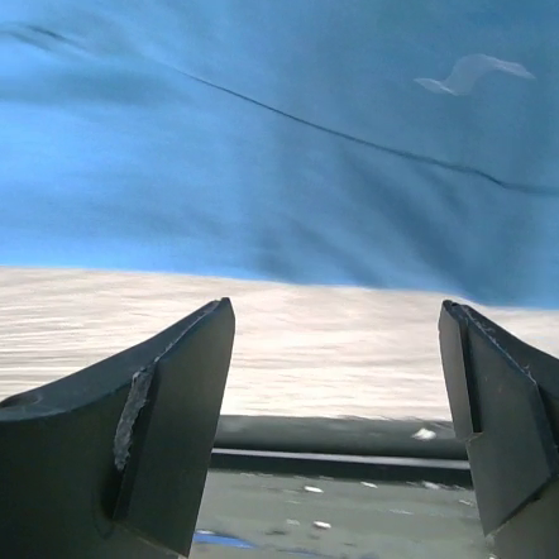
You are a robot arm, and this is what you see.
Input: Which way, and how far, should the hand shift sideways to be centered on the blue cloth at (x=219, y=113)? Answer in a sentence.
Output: The lateral shift required before the jaws line up with the blue cloth at (x=219, y=113) is 1.5 inches left.
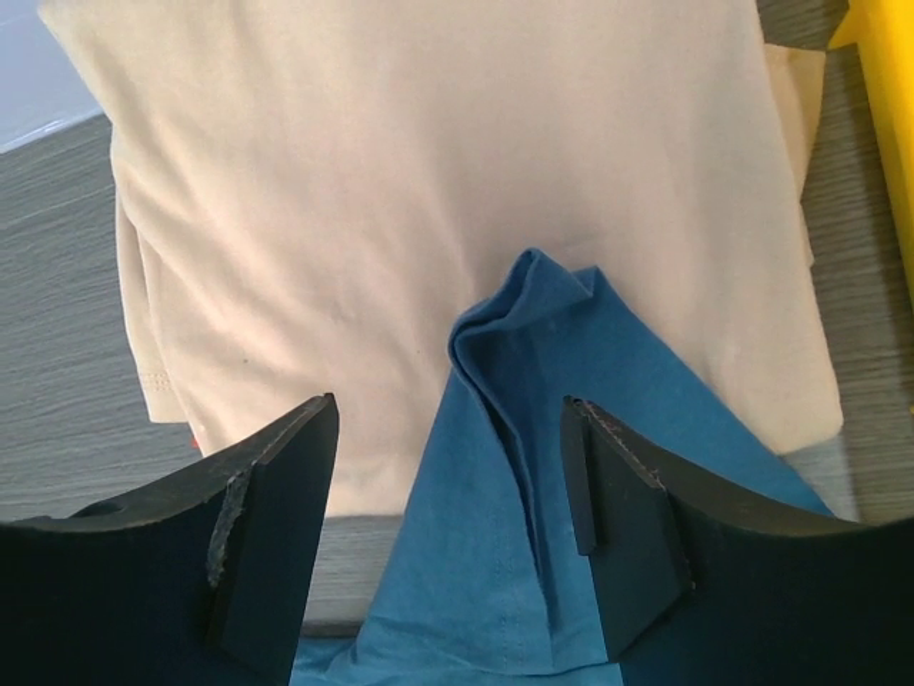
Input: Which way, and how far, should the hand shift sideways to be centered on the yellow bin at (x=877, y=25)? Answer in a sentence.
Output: The lateral shift required before the jaws line up with the yellow bin at (x=877, y=25) is 4.8 inches right.
